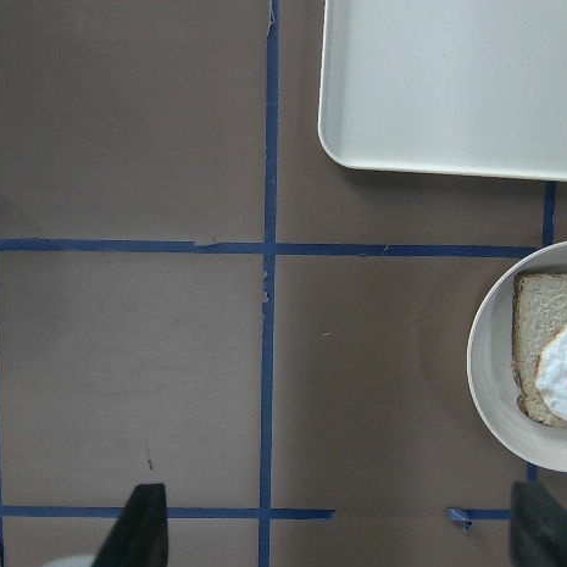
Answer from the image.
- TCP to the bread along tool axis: 317 mm
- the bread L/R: right
